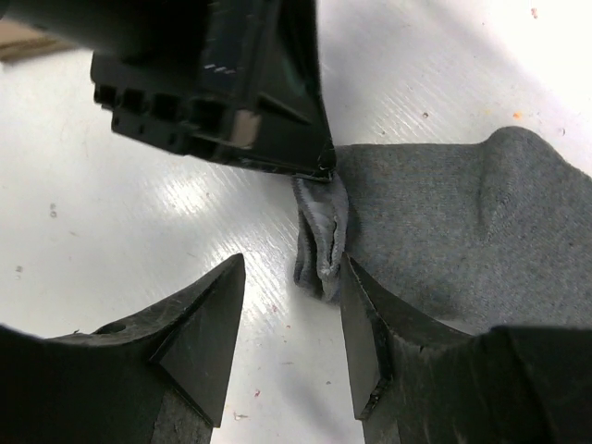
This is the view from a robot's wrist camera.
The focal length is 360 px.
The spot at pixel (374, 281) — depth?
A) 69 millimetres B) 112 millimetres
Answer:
B
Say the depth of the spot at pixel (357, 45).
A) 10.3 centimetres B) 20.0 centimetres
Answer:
B
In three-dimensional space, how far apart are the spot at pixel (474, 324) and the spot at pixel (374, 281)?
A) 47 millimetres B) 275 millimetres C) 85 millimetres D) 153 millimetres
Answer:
C
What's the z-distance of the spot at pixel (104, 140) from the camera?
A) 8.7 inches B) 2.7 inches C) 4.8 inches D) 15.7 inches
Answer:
A
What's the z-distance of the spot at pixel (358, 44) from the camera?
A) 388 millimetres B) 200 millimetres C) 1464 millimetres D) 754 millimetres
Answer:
B
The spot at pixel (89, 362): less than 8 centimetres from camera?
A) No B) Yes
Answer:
B
